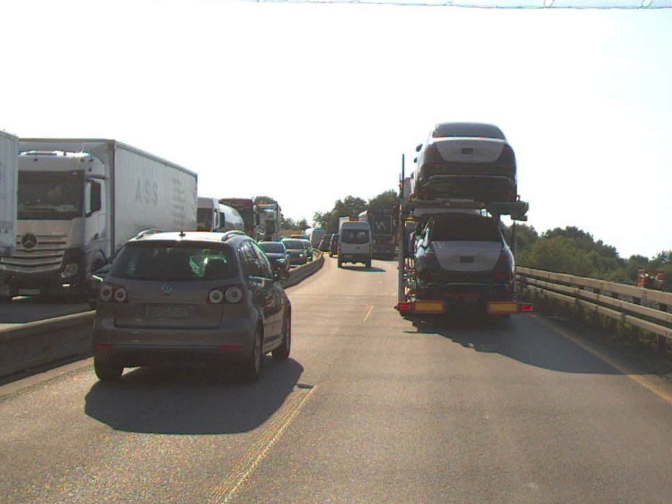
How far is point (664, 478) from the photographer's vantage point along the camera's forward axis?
23.7 feet

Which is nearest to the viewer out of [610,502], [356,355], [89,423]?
[610,502]

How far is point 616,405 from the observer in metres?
10.5

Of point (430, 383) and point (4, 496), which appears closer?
point (4, 496)

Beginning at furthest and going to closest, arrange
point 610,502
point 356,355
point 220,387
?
point 356,355 > point 220,387 > point 610,502

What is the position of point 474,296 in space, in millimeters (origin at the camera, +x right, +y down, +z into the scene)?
(2706, 841, 21825)

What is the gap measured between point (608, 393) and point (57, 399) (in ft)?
17.8

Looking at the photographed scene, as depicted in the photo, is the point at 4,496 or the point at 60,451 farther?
the point at 60,451

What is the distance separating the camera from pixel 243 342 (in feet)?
37.5

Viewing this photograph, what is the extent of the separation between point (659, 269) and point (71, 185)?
24.9 m

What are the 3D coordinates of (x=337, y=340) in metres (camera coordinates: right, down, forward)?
(0.02, 1.33, 17.78)

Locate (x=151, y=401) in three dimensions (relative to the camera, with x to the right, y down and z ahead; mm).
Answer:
(-1711, 1334, 10838)

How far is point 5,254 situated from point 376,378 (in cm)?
1364

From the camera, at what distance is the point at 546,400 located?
35.1 ft

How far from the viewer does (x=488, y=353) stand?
16003 millimetres

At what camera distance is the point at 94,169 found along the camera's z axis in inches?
1143

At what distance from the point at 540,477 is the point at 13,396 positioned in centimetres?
607

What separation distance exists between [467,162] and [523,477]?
1303cm

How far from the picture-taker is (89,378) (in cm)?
1173

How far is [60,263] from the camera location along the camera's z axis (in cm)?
2793

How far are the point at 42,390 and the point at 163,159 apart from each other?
26160 mm

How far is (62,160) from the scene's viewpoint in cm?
2839

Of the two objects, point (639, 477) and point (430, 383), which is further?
point (430, 383)
